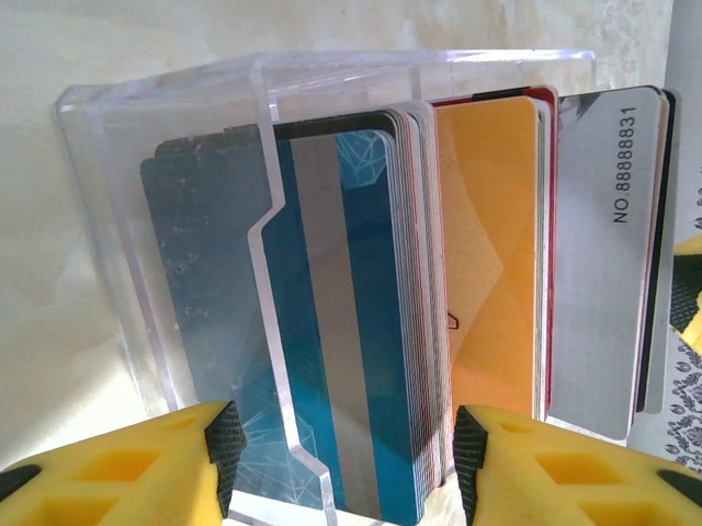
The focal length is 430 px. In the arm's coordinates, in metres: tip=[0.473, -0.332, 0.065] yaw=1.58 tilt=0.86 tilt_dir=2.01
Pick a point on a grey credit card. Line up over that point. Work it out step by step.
Grey credit card: at (610, 132)
Going straight down, the gripper lands at: (347, 424)
Gap right in the image ≈ 0.059 m
Gap up in the image ≈ 0.066 m
Image right, in the arm's axes = (cos(yaw), sin(yaw)) = (cos(1.58), sin(1.58)) = (-0.009, 1.000)
Image up, in the arm's axes = (-sin(yaw), cos(yaw)) = (-1.000, -0.009)
Move = gap right × image right + gap up × image up = 0.059 × (-0.009, 1.000) + 0.066 × (-1.000, -0.009) = (-0.067, 0.058) m
Target = tip + move = (0.473, -0.332) + (-0.067, 0.058) = (0.406, -0.274) m
Length of the move = √((-0.067)² + 0.058²) = 0.089 m
Lined up before moving (within 0.02 m)? 0.089 ≥ 0.02, so no
